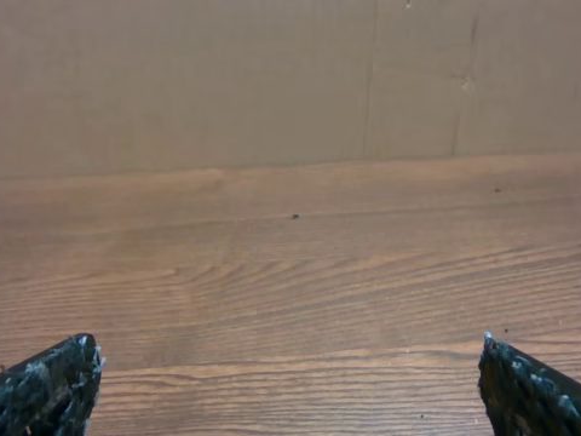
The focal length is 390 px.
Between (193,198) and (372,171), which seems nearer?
(193,198)

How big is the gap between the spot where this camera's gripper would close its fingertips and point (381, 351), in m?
0.23

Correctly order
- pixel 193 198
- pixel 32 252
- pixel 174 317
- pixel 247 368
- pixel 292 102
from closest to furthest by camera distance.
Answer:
pixel 247 368
pixel 174 317
pixel 32 252
pixel 193 198
pixel 292 102

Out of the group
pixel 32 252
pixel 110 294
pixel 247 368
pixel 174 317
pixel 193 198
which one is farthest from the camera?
pixel 193 198

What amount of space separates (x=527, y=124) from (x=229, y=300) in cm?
55.5

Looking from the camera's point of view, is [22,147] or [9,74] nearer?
[9,74]

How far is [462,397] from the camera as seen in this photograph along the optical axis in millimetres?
266

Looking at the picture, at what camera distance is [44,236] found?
1.521ft

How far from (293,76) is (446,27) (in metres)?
0.22

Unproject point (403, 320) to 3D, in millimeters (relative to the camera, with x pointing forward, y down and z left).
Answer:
(329, 86, -96)

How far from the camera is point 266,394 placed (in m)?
0.27

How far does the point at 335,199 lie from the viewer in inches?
20.48

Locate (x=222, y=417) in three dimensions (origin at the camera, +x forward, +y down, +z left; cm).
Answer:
(26.1, 13.3, 4.6)

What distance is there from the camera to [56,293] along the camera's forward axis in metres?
0.38

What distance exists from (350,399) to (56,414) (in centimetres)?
22.5

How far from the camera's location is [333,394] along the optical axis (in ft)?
0.89

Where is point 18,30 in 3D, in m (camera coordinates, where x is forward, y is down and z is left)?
(0.518, -0.246, 0.357)

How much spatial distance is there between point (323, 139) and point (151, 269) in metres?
0.34

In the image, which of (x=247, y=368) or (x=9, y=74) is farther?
(x=9, y=74)

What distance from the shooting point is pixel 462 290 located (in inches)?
14.15

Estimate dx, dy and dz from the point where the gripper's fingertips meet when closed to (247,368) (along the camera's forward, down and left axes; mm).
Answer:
(199, 79, 33)

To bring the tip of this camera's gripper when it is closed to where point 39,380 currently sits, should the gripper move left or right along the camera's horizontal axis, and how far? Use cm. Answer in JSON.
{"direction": "left", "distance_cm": 4.7}

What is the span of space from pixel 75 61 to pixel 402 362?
21.87 inches

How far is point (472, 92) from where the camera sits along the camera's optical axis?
591 millimetres

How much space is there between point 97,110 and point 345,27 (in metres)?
0.37

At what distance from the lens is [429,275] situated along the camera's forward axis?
0.38m

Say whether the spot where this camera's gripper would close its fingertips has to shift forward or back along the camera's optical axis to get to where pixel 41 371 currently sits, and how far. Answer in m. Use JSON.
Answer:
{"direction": "back", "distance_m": 0.021}
